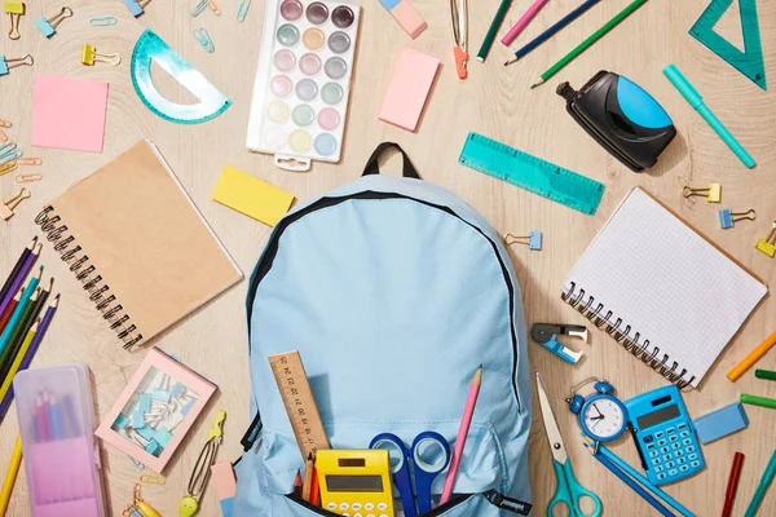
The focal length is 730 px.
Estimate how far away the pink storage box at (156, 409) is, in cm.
89.9
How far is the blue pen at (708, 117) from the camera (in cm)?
89.5
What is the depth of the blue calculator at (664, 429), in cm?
89.6
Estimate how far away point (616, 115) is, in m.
0.857
